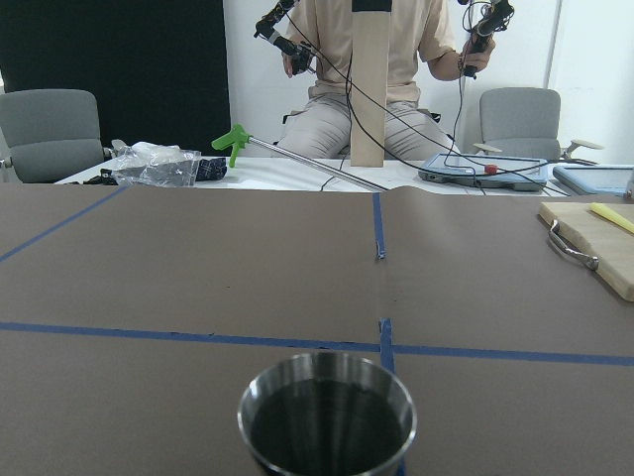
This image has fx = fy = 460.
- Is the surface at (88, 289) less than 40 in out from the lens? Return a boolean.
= true
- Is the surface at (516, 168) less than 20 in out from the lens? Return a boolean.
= false
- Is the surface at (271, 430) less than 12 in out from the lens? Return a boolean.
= true
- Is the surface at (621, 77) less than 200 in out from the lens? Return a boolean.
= true
